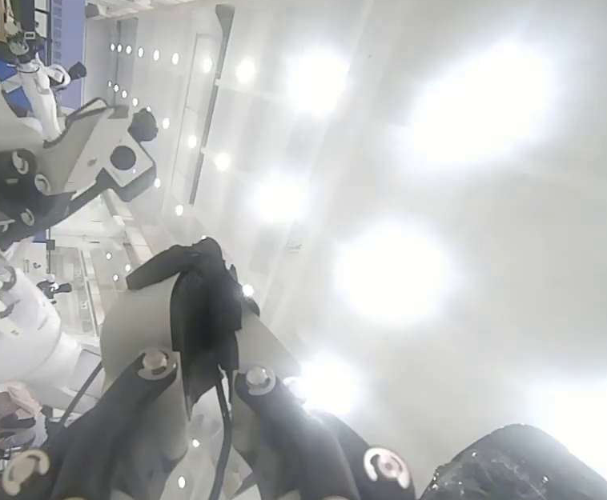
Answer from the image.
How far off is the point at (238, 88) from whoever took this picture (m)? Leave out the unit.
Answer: 7.89
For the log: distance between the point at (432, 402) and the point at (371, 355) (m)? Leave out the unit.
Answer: 0.98
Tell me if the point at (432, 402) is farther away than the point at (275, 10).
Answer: nope
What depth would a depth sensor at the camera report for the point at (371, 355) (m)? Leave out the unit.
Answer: 5.81
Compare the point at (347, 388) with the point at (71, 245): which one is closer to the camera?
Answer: point at (347, 388)
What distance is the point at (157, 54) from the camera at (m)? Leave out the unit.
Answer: 8.62
